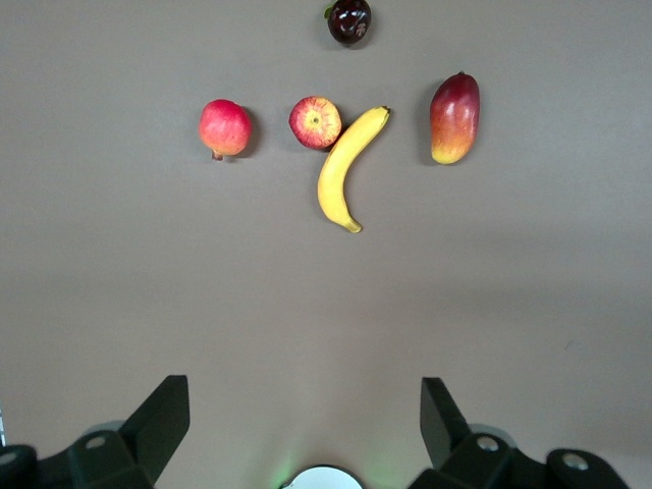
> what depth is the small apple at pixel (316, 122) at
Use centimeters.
Maybe 54.8 cm.
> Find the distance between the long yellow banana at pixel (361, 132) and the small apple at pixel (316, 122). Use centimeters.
Estimated: 6.7 cm.
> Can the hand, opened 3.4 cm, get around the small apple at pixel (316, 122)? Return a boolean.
false
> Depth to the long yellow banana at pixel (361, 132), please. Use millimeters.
I'd estimate 568 mm.
